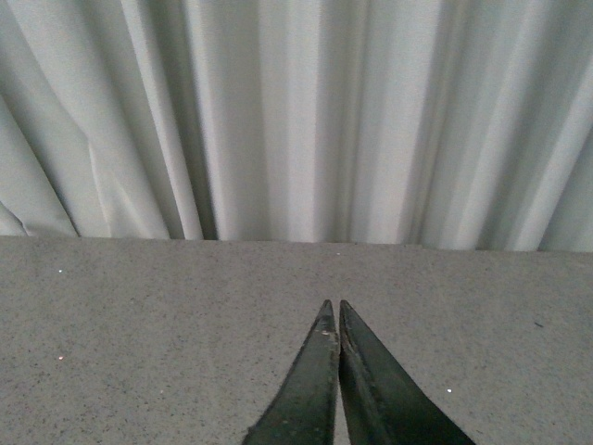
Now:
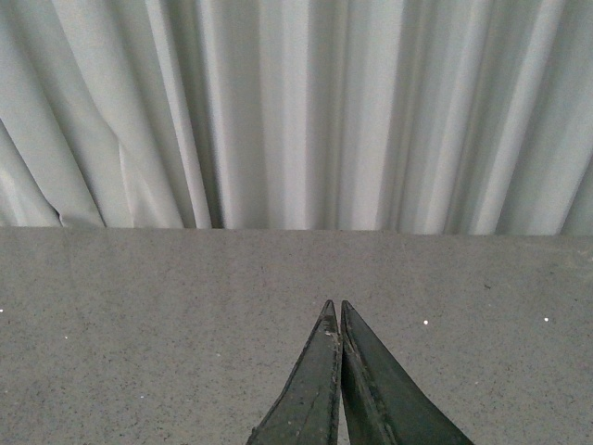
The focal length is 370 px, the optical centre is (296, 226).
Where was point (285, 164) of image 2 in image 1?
[290, 166]
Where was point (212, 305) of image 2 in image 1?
[199, 347]
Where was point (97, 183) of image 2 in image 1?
[67, 187]
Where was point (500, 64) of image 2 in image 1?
[561, 44]
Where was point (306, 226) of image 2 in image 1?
[313, 239]
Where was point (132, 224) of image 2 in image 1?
[108, 234]
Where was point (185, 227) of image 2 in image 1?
[171, 238]
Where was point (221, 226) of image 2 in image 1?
[214, 237]
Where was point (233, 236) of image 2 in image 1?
[228, 250]
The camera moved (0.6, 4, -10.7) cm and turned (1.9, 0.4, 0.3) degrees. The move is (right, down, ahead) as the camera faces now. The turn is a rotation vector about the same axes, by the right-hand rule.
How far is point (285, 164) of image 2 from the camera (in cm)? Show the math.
Same point in image 1: (290, 166)
Lens distortion: small
Without the rotation = (290, 166) rotated by (-1.9, -0.4, -0.3) degrees = (287, 179)
Parallax in y = 179 − 164 = 15 px
Pixels from centre = 179 − 226 = -47 px
Depth = (focal length × move down − pixels from centre × move ahead) ÷ parallax = (370 × 4 − (-47) × (-10.7)) ÷ 15 = (1480 − 502.9) ÷ 15 = 977.1 ÷ 15 = 65.1 cm
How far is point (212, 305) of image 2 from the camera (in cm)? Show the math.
Same point in image 1: (199, 347)
Lens distortion: small
Without the rotation = (199, 347) rotated by (-1.9, -0.4, -0.3) degrees = (196, 361)
Parallax in y = 361 − 305 = 56 px
Pixels from centre = 361 − 226 = 135 px
Depth = (focal length × move down − pixels from centre × move ahead) ÷ parallax = (370 × 4 − 135 × (-10.7)) ÷ 56 = (1480 − (-1444.5)) ÷ 56 = 2924.5 ÷ 56 = 52.2 cm
